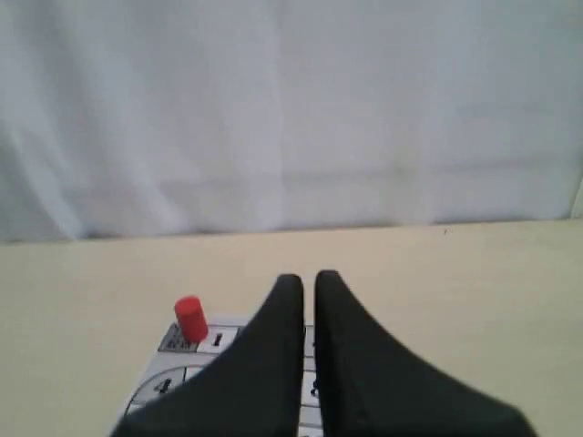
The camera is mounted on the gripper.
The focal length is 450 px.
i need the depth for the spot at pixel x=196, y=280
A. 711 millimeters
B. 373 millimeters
A
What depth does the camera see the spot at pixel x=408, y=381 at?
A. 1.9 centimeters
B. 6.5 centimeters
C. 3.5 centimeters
B
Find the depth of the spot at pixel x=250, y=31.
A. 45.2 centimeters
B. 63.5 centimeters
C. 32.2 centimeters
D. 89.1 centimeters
B
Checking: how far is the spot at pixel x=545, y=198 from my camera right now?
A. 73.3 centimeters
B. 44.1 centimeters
A
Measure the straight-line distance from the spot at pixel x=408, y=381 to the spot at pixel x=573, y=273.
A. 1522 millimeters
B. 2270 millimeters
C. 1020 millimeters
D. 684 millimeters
D
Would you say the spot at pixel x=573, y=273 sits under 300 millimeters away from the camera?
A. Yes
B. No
B
